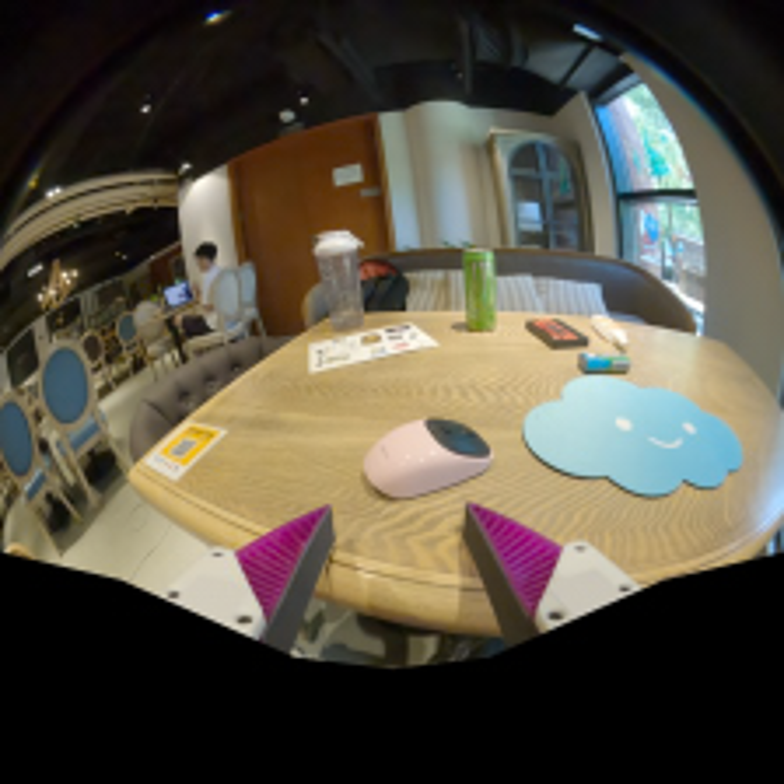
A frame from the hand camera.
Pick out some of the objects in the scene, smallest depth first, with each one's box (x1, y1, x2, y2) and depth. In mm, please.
- small white object: [536, 542, 640, 630]; 67 mm
- small white object: [161, 546, 266, 640]; 70 mm
- pink computer mouse: [364, 420, 494, 497]; 224 mm
- yellow QR code card: [147, 424, 228, 480]; 322 mm
- blue battery: [578, 354, 630, 374]; 358 mm
- black and red box: [525, 318, 588, 350]; 466 mm
- small white object: [592, 315, 630, 350]; 473 mm
- green can: [462, 248, 497, 332]; 495 mm
- white printed paper: [308, 326, 438, 374]; 558 mm
- clear plastic bottle: [315, 231, 364, 332]; 566 mm
- black backpack: [360, 259, 410, 312]; 1456 mm
- laptop: [164, 284, 192, 308]; 2416 mm
- small white object: [332, 164, 364, 186]; 2644 mm

